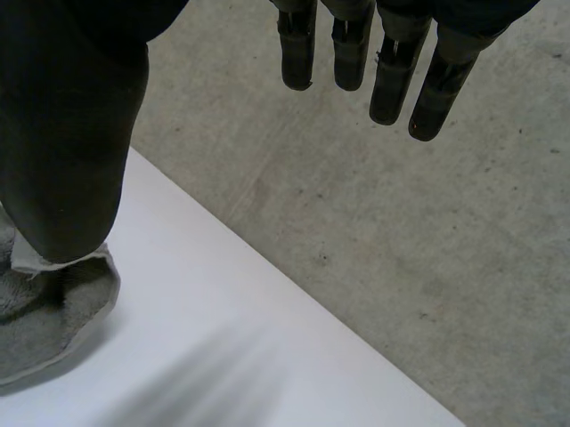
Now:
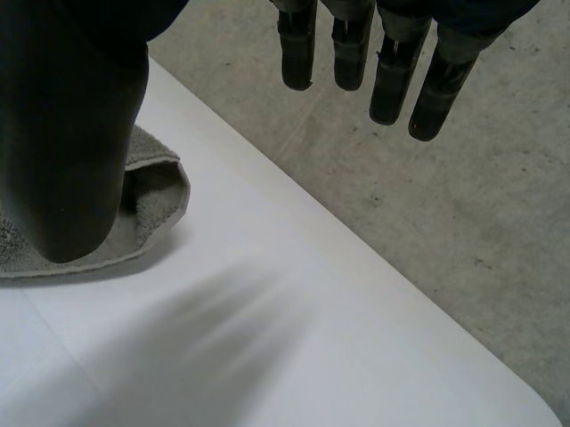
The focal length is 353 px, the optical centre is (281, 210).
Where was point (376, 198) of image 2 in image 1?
[324, 257]
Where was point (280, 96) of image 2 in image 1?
[228, 161]
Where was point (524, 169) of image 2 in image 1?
[454, 227]
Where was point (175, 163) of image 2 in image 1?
[104, 258]
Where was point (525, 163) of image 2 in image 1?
[454, 221]
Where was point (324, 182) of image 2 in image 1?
[274, 243]
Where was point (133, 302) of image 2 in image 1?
[51, 412]
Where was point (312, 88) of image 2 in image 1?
[258, 154]
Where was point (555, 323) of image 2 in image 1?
[497, 372]
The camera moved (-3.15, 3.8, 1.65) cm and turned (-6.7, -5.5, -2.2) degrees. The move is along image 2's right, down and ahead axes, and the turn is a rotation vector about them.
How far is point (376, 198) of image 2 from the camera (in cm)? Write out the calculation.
Same point in image 1: (324, 257)
Lens distortion: small
Without the rotation = (324, 257) rotated by (6.7, 5.5, 2.2) degrees = (357, 218)
Shift in y = 218 - 198 = 20 px
Pixels from centre = 218 - 210 = 8 px
Depth = (focal length * move down - pixels from centre * move ahead) / shift = (353 * 3.8 - 8 * 1.65) / 20 = (1341.4 - 13.2) / 20 = 1328.2 / 20 = 66.4 cm
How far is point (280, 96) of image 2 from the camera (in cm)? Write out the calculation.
Same point in image 1: (228, 161)
Lens distortion: small
Without the rotation = (228, 161) rotated by (6.7, 5.5, 2.2) degrees = (264, 117)
Shift in y = 117 - 96 = 21 px
Pixels from centre = 117 - 210 = -93 px
Depth = (focal length * move down - pixels from centre * move ahead) / shift = (353 * 3.8 - (-93) * 1.65) / 21 = (1341.4 - (-153.45)) / 21 = 1494.85 / 21 = 71.2 cm
